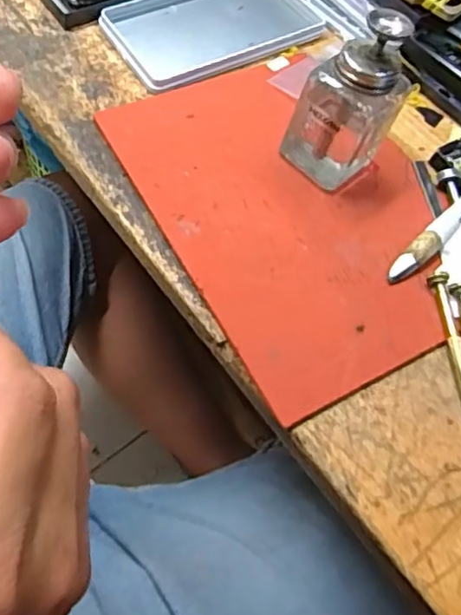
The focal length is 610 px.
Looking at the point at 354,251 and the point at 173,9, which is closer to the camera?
the point at 354,251

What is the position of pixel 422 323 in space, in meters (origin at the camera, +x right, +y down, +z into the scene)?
(0.114, 0.005, 0.407)

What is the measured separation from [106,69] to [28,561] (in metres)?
0.395

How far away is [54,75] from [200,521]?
1.130 ft

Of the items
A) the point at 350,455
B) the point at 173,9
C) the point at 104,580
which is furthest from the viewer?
the point at 173,9

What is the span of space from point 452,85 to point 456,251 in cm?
15.7

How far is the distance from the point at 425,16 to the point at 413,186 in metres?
0.153

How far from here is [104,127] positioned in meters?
0.435

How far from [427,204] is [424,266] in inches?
2.17

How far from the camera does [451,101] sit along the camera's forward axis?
0.500 m

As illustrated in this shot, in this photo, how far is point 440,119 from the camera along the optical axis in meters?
0.502

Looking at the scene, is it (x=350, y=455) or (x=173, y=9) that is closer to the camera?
(x=350, y=455)

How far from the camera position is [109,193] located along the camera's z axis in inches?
16.20

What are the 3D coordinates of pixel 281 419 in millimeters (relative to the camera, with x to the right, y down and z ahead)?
(24, 56, 360)

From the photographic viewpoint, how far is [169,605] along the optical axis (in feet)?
1.364

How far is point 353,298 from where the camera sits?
0.406 meters

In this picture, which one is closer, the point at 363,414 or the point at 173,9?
the point at 363,414

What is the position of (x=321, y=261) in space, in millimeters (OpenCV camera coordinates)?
(57, -34, 414)

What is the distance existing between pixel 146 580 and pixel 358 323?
0.683 feet

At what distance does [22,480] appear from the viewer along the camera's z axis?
0.166 m

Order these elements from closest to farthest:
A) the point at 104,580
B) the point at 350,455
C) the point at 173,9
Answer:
the point at 350,455, the point at 104,580, the point at 173,9

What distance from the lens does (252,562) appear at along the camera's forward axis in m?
0.436

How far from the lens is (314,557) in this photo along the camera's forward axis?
440mm
